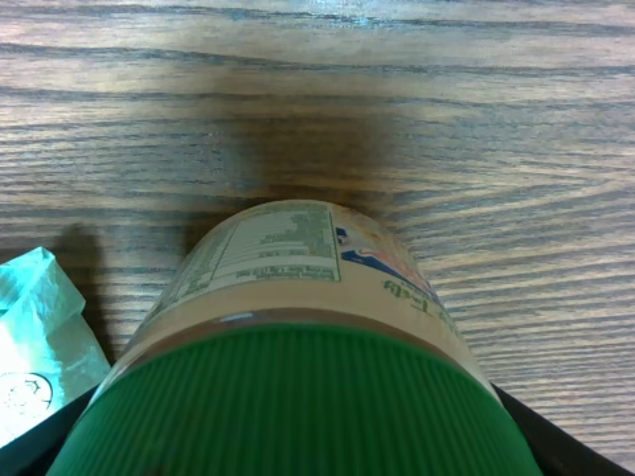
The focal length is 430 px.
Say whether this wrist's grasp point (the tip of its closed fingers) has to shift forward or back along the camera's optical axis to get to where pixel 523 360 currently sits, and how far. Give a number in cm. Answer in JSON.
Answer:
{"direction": "forward", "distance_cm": 3.1}

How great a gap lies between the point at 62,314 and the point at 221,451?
70 mm

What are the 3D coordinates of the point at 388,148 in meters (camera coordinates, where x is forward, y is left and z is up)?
(0.105, -0.017, 0.022)

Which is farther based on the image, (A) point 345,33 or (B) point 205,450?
(A) point 345,33

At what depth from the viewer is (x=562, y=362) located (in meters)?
0.13

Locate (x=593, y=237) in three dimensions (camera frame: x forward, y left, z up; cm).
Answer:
(11.4, -7.2, 0.0)

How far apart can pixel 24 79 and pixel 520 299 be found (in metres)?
0.14

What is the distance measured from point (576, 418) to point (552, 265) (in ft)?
0.18

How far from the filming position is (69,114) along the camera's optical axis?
100mm

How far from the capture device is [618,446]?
0.14m

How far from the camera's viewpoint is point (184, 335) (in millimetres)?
65

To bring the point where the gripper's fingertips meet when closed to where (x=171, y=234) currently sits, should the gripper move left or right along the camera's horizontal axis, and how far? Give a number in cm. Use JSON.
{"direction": "left", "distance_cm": 3.5}

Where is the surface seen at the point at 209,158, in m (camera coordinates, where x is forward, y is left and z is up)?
(0.104, 0.027, 0.020)

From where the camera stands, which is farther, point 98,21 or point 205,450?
point 98,21

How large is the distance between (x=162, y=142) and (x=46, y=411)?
0.224 ft

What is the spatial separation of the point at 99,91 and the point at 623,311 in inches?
5.87

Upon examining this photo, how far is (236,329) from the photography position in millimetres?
63

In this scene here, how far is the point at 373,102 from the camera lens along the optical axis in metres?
0.10

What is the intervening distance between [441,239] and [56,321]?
0.10 meters

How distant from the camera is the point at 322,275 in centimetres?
7.5

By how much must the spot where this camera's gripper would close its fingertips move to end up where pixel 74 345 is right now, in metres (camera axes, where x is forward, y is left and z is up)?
(0.007, 0.056, 0.008)

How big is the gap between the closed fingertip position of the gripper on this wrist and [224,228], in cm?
4.3

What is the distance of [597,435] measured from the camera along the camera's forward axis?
136 millimetres

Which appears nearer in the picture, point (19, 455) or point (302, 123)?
point (19, 455)

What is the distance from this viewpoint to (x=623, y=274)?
11.8cm
